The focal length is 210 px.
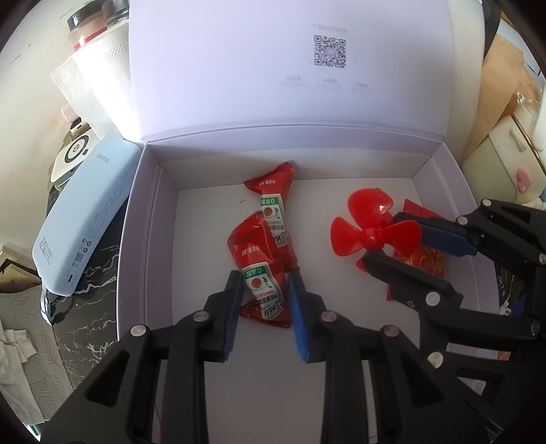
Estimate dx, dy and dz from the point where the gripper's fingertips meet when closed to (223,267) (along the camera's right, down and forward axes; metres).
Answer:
(-0.027, -0.003, 0.002)

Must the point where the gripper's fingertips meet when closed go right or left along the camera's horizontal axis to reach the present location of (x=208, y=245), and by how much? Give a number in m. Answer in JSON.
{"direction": "left", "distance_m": 0.039}

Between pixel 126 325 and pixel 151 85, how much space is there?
0.123m

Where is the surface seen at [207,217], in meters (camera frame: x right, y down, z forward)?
(-0.042, -0.001, 0.146)

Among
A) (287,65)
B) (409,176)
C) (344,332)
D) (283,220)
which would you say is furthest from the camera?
(409,176)

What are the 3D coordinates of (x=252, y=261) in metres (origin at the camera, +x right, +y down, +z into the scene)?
(-0.008, 0.024, 0.117)

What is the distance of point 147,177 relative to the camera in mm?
108

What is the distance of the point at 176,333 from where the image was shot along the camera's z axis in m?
0.065

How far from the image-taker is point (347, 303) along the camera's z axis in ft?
0.403

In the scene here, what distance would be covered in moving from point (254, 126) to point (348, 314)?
13.0 cm

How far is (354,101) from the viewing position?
102mm

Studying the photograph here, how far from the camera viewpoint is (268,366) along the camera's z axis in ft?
0.350

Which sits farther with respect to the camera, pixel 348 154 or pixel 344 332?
pixel 348 154

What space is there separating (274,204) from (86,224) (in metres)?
0.146

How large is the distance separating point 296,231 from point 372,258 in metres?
0.058

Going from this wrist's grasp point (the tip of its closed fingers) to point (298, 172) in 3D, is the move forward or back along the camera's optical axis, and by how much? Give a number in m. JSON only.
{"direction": "forward", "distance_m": 0.020}

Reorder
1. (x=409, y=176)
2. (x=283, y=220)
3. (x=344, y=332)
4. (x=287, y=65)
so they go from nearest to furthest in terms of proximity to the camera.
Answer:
(x=344, y=332) → (x=287, y=65) → (x=283, y=220) → (x=409, y=176)

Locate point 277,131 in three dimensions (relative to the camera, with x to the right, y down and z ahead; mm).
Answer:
(7, -51, 114)

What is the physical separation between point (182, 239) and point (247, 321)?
7.1cm

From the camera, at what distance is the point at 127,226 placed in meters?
0.086

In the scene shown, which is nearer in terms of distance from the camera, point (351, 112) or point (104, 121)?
point (351, 112)

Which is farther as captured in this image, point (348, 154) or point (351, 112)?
point (348, 154)

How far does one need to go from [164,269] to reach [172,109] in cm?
9.6

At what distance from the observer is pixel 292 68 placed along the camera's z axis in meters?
0.090

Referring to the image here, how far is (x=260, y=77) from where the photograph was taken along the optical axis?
92 millimetres

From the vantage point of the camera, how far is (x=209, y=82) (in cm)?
9.1

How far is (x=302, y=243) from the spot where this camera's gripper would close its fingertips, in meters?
0.032
